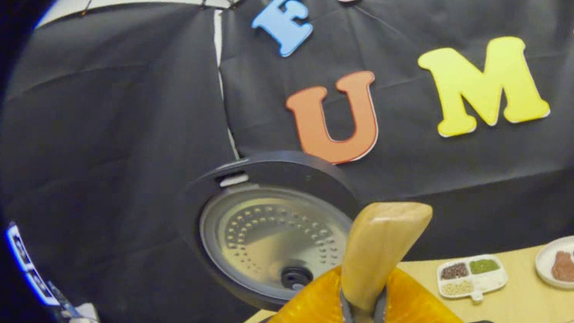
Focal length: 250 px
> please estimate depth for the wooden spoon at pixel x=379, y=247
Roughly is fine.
I'd say 0.09 meters.
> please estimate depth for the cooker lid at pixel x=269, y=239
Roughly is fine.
I'd say 0.22 meters.
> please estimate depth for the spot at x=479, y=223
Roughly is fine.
I'd say 0.52 meters.
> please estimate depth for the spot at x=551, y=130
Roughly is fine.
I'd say 0.37 meters.
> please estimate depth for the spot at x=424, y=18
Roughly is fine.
I'd say 0.55 meters.
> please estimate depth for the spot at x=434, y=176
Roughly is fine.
I'd say 0.59 meters.
